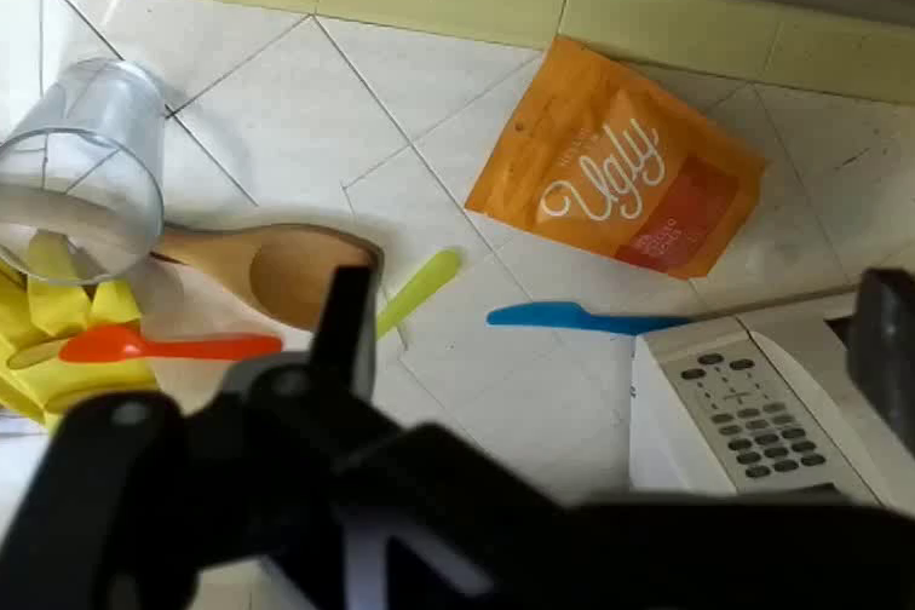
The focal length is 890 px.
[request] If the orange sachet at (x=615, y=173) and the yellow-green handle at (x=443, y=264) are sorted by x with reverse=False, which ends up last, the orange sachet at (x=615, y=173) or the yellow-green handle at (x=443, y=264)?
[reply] The orange sachet
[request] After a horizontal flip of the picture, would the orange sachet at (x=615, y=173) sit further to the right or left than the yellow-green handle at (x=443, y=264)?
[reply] Left
